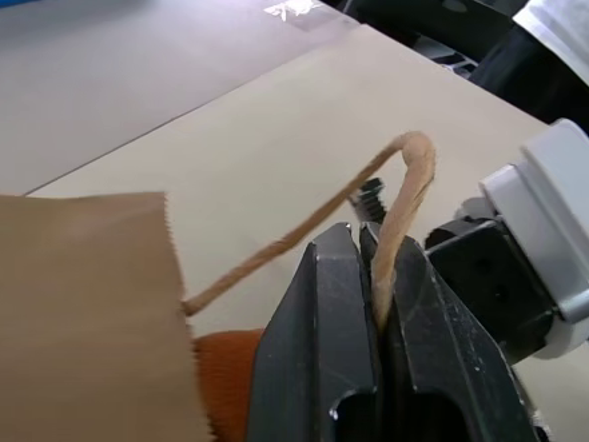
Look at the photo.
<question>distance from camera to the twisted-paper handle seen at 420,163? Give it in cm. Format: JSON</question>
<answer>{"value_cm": 8.1}</answer>
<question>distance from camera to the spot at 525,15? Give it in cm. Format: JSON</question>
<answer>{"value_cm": 76.7}</answer>
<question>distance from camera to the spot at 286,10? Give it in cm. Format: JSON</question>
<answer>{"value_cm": 63.3}</answer>
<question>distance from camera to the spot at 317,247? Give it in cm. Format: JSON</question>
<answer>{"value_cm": 8.0}</answer>
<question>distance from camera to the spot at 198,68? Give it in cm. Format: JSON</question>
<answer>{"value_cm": 45.4}</answer>
